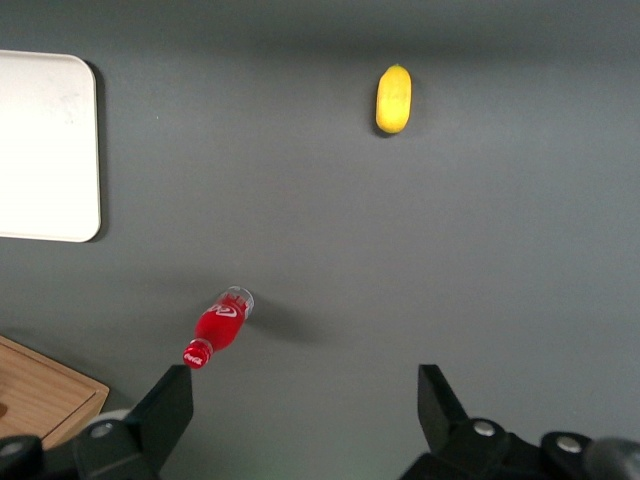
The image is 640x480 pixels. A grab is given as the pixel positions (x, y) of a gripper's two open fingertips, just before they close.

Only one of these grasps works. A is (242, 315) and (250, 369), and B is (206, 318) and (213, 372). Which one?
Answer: B

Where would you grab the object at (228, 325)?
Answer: [[188, 318], [227, 366]]

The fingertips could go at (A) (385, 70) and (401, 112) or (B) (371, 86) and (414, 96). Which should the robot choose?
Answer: B

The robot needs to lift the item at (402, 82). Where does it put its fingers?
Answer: [[369, 99], [414, 102]]

